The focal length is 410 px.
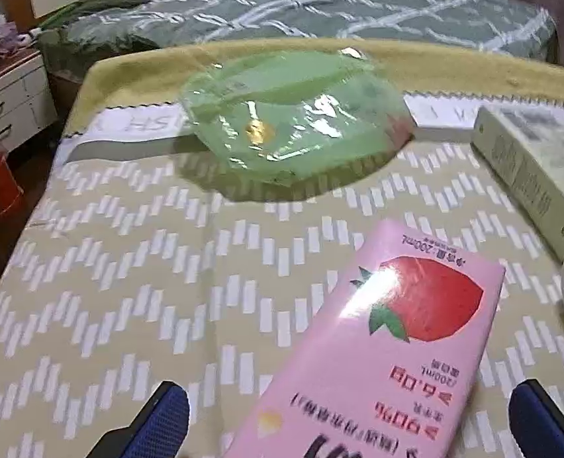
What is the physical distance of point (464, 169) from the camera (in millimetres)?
229

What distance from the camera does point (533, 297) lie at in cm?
15.9

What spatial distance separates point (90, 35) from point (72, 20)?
27.7cm

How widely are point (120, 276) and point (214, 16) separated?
1123 mm

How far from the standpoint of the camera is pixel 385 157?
0.24 metres

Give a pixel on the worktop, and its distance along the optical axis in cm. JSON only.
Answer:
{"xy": [96, 265], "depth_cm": 18.3}

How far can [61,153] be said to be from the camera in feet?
0.91

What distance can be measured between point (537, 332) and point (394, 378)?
9.5cm

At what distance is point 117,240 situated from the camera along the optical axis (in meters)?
0.20

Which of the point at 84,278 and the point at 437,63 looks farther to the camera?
the point at 437,63

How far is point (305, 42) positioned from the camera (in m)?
0.33

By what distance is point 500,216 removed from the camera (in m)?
0.20

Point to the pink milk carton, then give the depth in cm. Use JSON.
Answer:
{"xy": [348, 424], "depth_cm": 8.8}

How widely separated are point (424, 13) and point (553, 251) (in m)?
1.29

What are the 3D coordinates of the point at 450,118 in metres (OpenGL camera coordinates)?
(0.121, 0.085, -0.276)

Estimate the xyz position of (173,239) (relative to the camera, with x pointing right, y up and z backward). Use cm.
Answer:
(-5.2, -0.4, -19.3)

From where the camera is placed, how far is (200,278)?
0.17 metres

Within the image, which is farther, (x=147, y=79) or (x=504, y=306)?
(x=147, y=79)

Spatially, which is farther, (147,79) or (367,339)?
(147,79)
